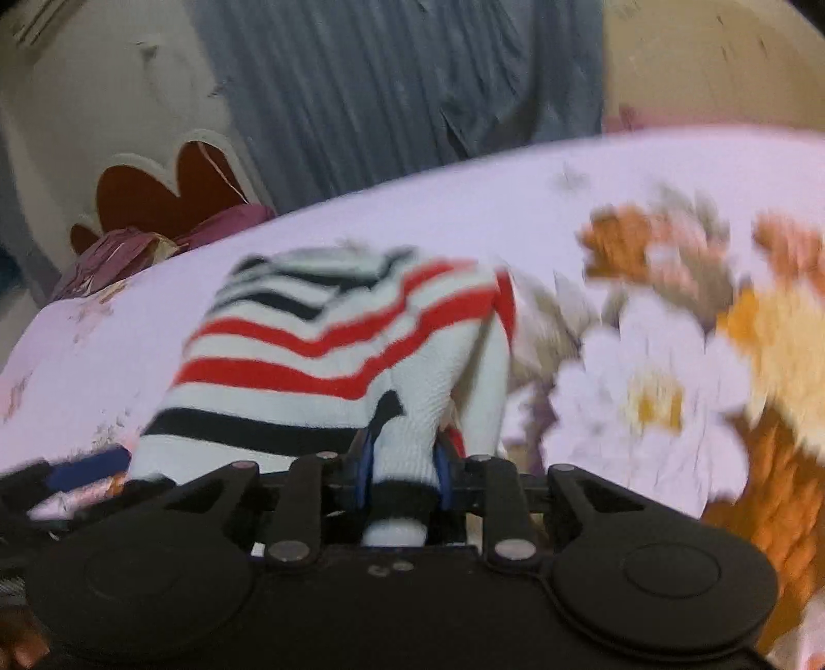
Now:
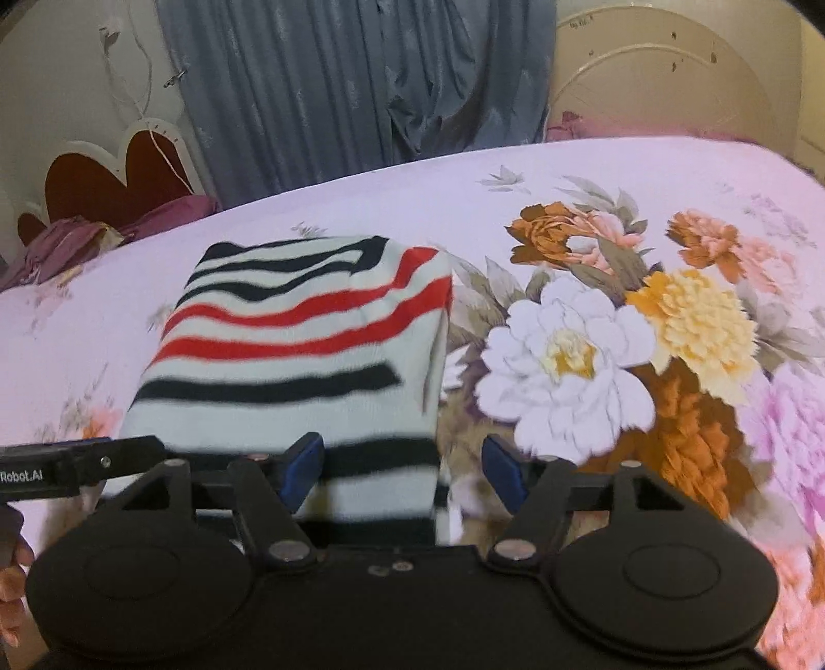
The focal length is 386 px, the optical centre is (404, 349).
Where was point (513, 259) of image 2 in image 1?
[585, 272]
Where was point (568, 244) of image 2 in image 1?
[646, 252]
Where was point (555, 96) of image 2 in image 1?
[610, 88]
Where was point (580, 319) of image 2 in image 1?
[666, 350]
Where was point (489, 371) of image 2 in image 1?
[557, 419]
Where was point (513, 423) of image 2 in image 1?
hidden
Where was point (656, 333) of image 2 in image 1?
[750, 365]
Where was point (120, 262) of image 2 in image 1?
[163, 277]
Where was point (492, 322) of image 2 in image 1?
[562, 353]
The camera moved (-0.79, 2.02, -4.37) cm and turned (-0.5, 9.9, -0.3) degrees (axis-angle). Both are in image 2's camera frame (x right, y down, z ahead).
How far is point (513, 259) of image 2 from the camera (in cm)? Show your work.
Match in image 1: (585, 272)
Lens distortion: too large to triangulate
Estimated depth ≈ 30.2 cm
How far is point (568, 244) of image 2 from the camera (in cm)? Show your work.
Match in image 1: (646, 252)
Lens distortion: too large to triangulate
Estimated depth ≈ 30.4 cm
